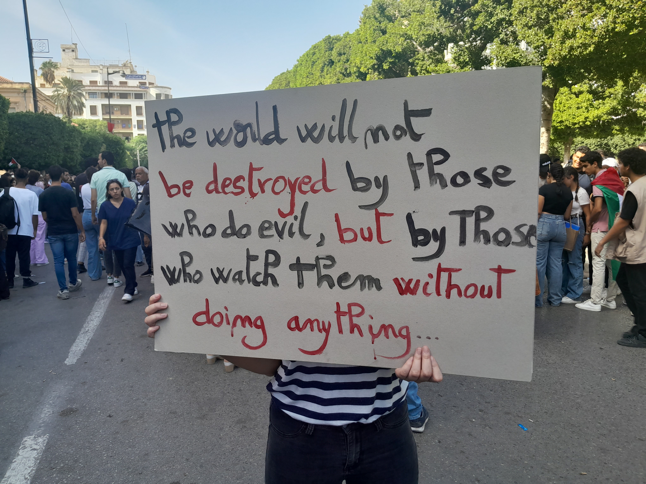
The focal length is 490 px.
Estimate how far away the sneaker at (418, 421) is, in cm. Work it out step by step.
Opposite edges: (422, 406), (422, 432)
Actual span parallel to the image plane ≈ 16.7 cm
Apparent span = 432 - 406 = 26 px
Distance from the camera = focal length × actual span / apparent span = 490 × 16.7 / 26 = 314.7 cm
